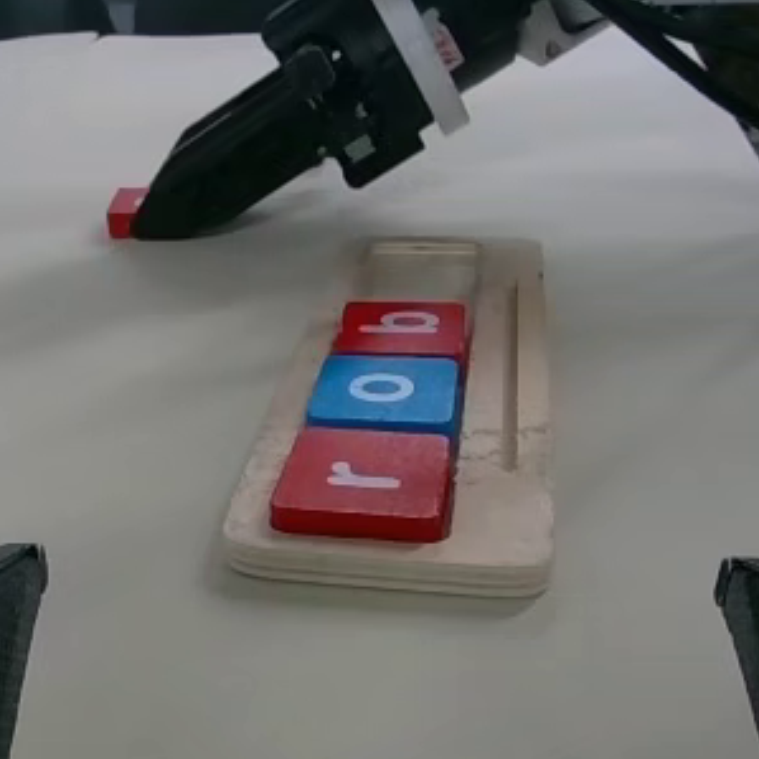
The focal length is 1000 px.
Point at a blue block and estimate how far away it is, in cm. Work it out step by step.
Pixel: (366, 392)
Endpoints: (315, 386), (456, 399)
Size in the image = √((456 − 315)² + (399 − 386)²) = 142 px
Actual size ≈ 3.2 cm
Distance = focal length × actual size / size in the image = 1000 × 3.2 / 142 = 22.5 cm
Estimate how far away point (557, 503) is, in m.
0.204
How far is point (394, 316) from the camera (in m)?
0.254
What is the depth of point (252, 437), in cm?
23.1
